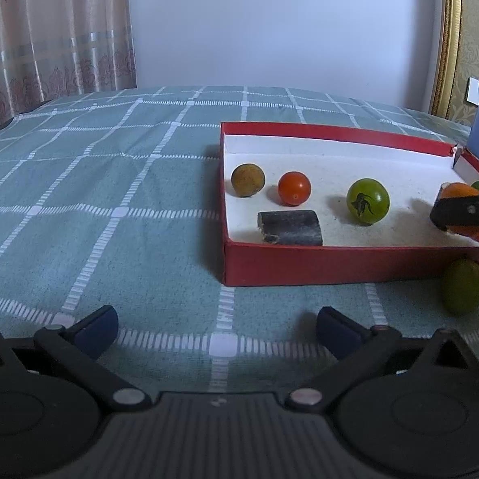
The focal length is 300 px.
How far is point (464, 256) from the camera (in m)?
0.150
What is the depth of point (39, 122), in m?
0.449
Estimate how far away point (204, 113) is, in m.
0.422
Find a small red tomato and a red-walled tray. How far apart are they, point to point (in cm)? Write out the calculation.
Small red tomato: pixel (295, 187), depth ≈ 21.9 cm
Red-walled tray: pixel (412, 235), depth ≈ 20.5 cm
Difference in the image plane ≈ 10.3 cm
Depth difference = 21.9 - 20.5 = 1.4 cm
Straight-line distance = √(difference in the image plane² + depth difference²) = √(10.3² + 1.4²) = 10.4 cm
